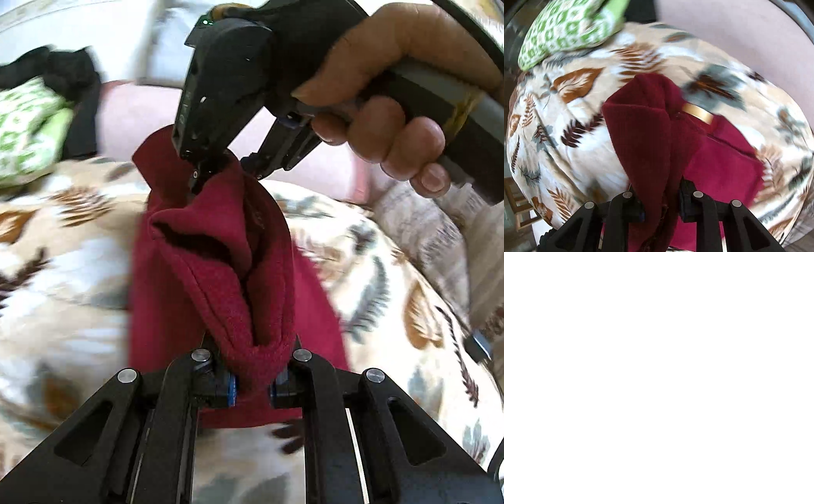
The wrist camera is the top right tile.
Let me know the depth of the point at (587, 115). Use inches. 9.7 inches
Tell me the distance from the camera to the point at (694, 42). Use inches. 8.0 inches
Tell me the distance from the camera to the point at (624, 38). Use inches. 9.6 inches
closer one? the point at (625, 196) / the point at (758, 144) the point at (625, 196)
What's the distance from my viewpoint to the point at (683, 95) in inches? 9.4 inches
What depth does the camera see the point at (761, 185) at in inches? 6.7 inches
